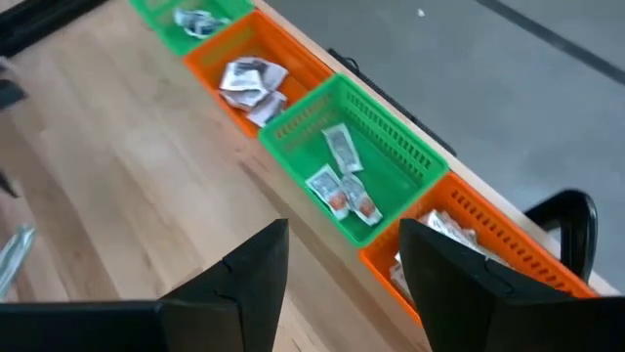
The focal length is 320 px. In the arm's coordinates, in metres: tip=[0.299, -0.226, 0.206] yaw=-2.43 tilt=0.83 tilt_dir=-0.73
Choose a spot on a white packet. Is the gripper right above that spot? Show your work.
White packet: at (337, 133)
Spot straight below the gripper: (360, 295)
Gap right in the picture ≈ -0.016 m
Gap up in the picture ≈ 0.173 m
Picture right, in the arm's axes = (cos(yaw), sin(yaw)) = (cos(-2.43), sin(-2.43)) = (-0.757, -0.653)
Picture up, in the arm's axes = (-sin(yaw), cos(yaw)) = (0.653, -0.757)
Move = gap right * picture right + gap up * picture up = -0.016 * (-0.757, -0.653) + 0.173 * (0.653, -0.757) = (0.125, -0.121) m
Target = tip + move = (0.299, -0.226) + (0.125, -0.121) = (0.424, -0.347) m
Length of the move = sqrt(0.125^2 + (-0.121)^2) = 0.174 m
Lined up (within 0.02 m)? 0.174 >= 0.02, so no
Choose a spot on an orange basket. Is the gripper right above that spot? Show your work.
Orange basket: at (255, 37)
Spot straight below the gripper: (360, 295)
Gap right in the picture ≈ -0.117 m
Gap up in the picture ≈ 0.310 m
Picture right, in the arm's axes = (cos(yaw), sin(yaw)) = (cos(-2.43), sin(-2.43)) = (-0.757, -0.653)
Picture up, in the arm's axes = (-sin(yaw), cos(yaw)) = (0.653, -0.757)
Move = gap right * picture right + gap up * picture up = -0.117 * (-0.757, -0.653) + 0.310 * (0.653, -0.757) = (0.291, -0.158) m
Target = tip + move = (0.299, -0.226) + (0.291, -0.158) = (0.590, -0.384) m
Length of the move = sqrt(0.291^2 + (-0.158)^2) = 0.331 m
Lined up (within 0.02 m)? 0.331 >= 0.02, so no
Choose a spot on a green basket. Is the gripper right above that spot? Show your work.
Green basket: at (404, 166)
Spot straight below the gripper: (360, 295)
Gap right in the picture ≈ 0.053 m
Gap up in the picture ≈ 0.123 m
Picture right, in the arm's axes = (cos(yaw), sin(yaw)) = (cos(-2.43), sin(-2.43)) = (-0.757, -0.653)
Picture up, in the arm's axes = (-sin(yaw), cos(yaw)) = (0.653, -0.757)
Move = gap right * picture right + gap up * picture up = 0.053 * (-0.757, -0.653) + 0.123 * (0.653, -0.757) = (0.040, -0.128) m
Target = tip + move = (0.299, -0.226) + (0.040, -0.128) = (0.339, -0.354) m
Length of the move = sqrt(0.040^2 + (-0.128)^2) = 0.134 m
Lined up (within 0.02 m)? 0.134 >= 0.02, so no
